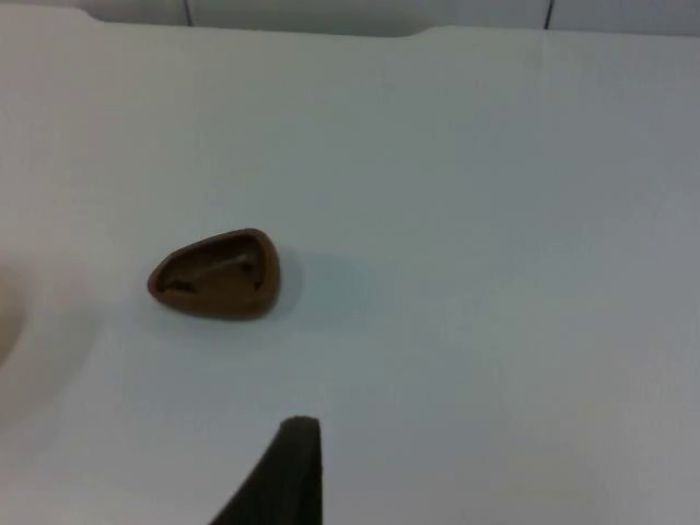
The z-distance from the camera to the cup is 50.5 cm.
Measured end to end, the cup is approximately 9.6 cm.
